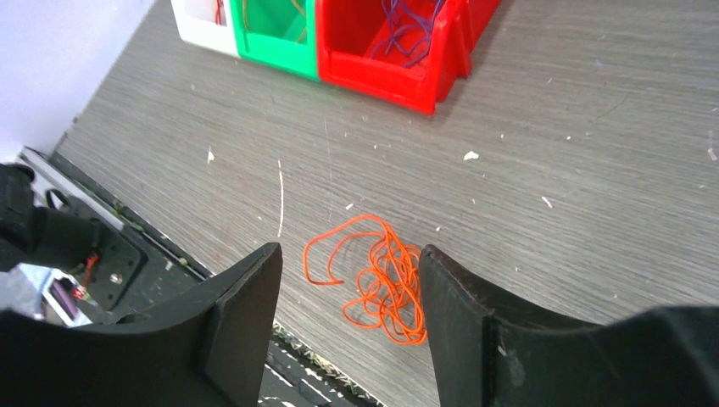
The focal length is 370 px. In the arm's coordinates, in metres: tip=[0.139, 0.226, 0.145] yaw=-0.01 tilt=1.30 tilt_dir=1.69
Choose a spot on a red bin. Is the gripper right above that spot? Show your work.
Red bin: pixel (353, 23)
Going straight down, the gripper lands at: (429, 299)
Offset right in the image ≈ -0.038 m
Offset up in the image ≈ 0.242 m
Image right, in the arm's axes = (cos(yaw), sin(yaw)) = (cos(-0.01), sin(-0.01)) = (1.000, -0.010)
Image up, in the arm's axes = (-sin(yaw), cos(yaw)) = (0.010, 1.000)
Move = offset right × image right + offset up × image up = -0.038 × (1.000, -0.010) + 0.242 × (0.010, 1.000) = (-0.036, 0.242) m
Target = tip + move = (0.139, 0.226) + (-0.036, 0.242) = (0.103, 0.468) m
Distance to move = √((-0.036)² + 0.242²) = 0.245 m
Lined up (within 0.02 m)? 0.245 ≥ 0.02, so no
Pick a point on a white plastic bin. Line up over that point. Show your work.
White plastic bin: pixel (210, 36)
Going straight down, the gripper lands at: (429, 299)
Offset right in the image ≈ -0.217 m
Offset up in the image ≈ 0.306 m
Image right, in the arm's axes = (cos(yaw), sin(yaw)) = (cos(-0.01), sin(-0.01)) = (1.000, -0.010)
Image up, in the arm's axes = (-sin(yaw), cos(yaw)) = (0.010, 1.000)
Move = offset right × image right + offset up × image up = -0.217 × (1.000, -0.010) + 0.306 × (0.010, 1.000) = (-0.214, 0.308) m
Target = tip + move = (0.139, 0.226) + (-0.214, 0.308) = (-0.075, 0.534) m
Distance to move = √((-0.214)² + 0.308²) = 0.375 m
Lined up before moving (within 0.02 m)? 0.375 ≥ 0.02, so no
